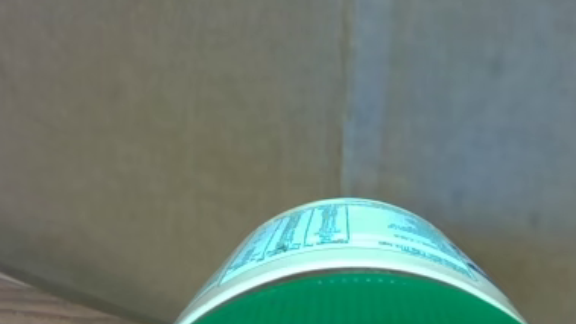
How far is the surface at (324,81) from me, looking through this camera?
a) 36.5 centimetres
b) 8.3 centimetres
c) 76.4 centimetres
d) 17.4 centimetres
d

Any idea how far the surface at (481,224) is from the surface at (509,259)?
1.9 centimetres.

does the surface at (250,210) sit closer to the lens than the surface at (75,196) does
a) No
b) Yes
b

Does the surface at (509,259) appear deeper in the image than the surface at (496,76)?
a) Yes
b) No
a

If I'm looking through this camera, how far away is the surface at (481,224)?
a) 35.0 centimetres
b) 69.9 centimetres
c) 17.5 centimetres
c

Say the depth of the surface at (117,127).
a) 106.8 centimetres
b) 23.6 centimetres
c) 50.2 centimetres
b

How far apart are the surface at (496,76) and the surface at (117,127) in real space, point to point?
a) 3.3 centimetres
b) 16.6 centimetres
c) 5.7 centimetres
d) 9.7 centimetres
b

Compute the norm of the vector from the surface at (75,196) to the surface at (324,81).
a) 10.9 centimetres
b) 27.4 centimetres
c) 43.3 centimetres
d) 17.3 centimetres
d

